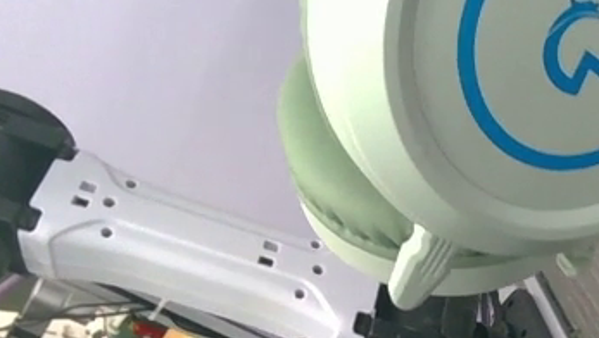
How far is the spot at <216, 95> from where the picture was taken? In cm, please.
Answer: ~73 centimeters
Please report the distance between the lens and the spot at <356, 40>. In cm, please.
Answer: ~14 centimeters
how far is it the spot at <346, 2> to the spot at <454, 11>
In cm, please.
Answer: ~2 centimeters
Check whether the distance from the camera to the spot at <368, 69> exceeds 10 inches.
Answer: no
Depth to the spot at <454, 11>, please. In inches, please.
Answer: ~5 inches
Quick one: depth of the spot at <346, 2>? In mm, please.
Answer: ~137 millimeters
